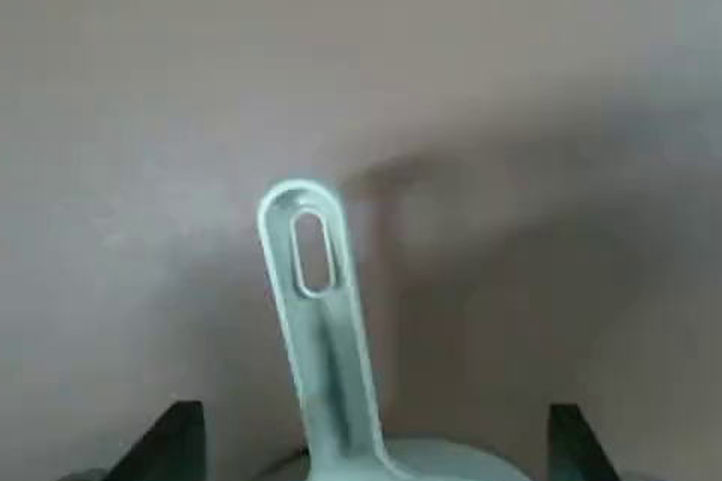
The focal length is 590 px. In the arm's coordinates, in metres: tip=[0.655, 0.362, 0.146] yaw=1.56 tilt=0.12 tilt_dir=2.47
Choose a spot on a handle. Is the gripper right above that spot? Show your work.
Handle: pixel (323, 327)
Spot straight below the gripper: (379, 312)
Offset right in the picture ~ -0.022 m
Offset up in the picture ~ 0.008 m (measured parallel to the ground, though from here the point appears below the landing spot)
Picture right, in the arm's axes = (cos(yaw), sin(yaw)) = (cos(1.56), sin(1.56)) = (0.011, 1.000)
Picture up, in the arm's axes = (-sin(yaw), cos(yaw)) = (-1.000, 0.011)
Move = offset right * picture right + offset up * picture up = -0.022 * (0.011, 1.000) + 0.008 * (-1.000, 0.011) = (-0.008, -0.022) m
Goal = tip + move = (0.655, 0.362) + (-0.008, -0.022) = (0.647, 0.340) m
Distance to move = sqrt((-0.008)**2 + (-0.022)**2) = 0.023 m
Lined up (within 0.02 m)? 0.023 >= 0.02, so no
